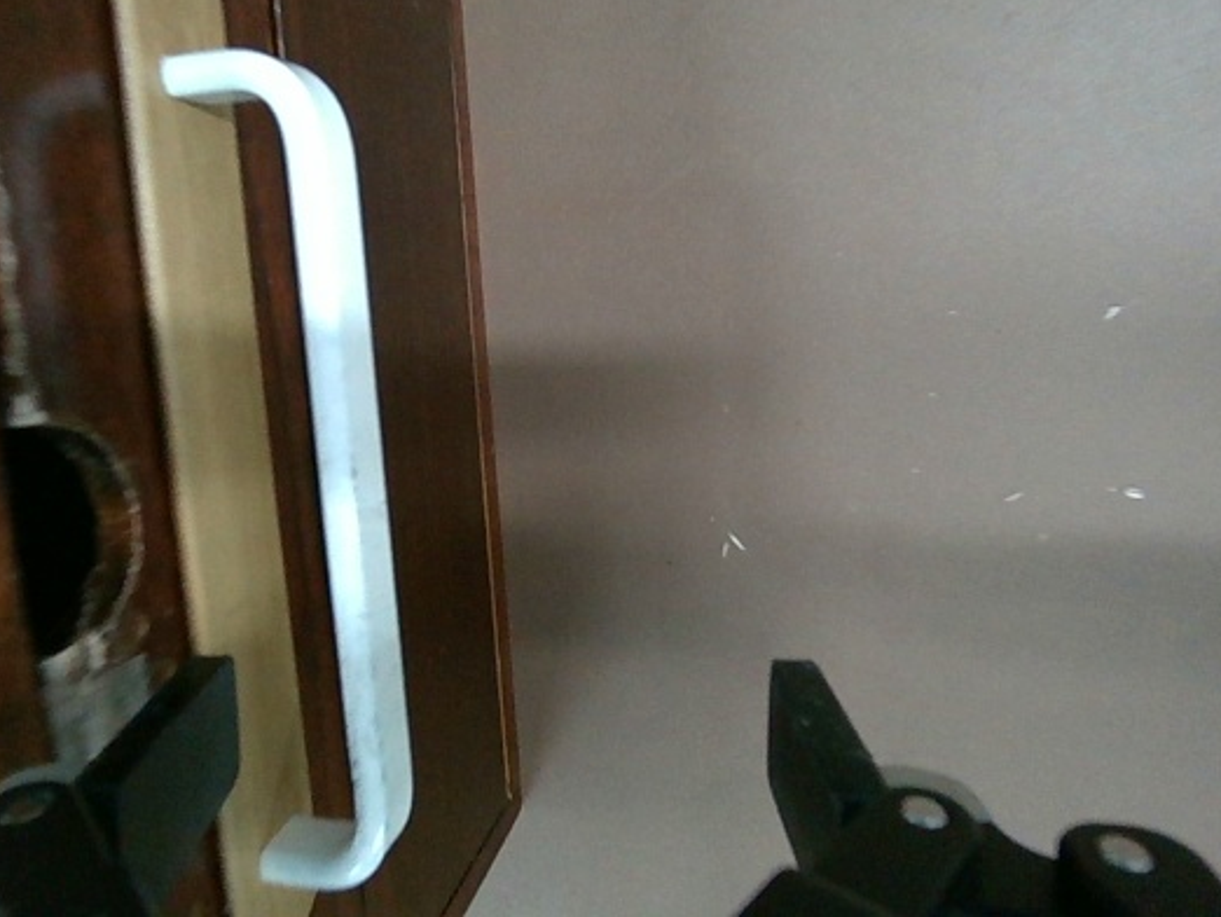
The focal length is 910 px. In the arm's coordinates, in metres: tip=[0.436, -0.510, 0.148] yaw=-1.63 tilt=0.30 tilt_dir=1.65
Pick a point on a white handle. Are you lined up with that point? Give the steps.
White handle: pixel (314, 852)
Spot straight below the gripper: (662, 488)
Gap right in the image ≈ -0.041 m
Gap up in the image ≈ -0.037 m
Image right, in the arm's axes = (cos(yaw), sin(yaw)) = (cos(-1.63), sin(-1.63)) = (-0.059, -0.998)
Image up, in the arm's axes = (-sin(yaw), cos(yaw)) = (0.998, -0.059)
Move = gap right × image right + gap up × image up = -0.041 × (-0.059, -0.998) + (-0.037) × (0.998, -0.059) = (-0.035, 0.043) m
New position = tip + move = (0.436, -0.510) + (-0.035, 0.043) = (0.401, -0.467) m
Distance to move = √((-0.035)² + 0.043²) = 0.055 m
Lined up (within 0.02 m)? 0.055 ≥ 0.02, so no
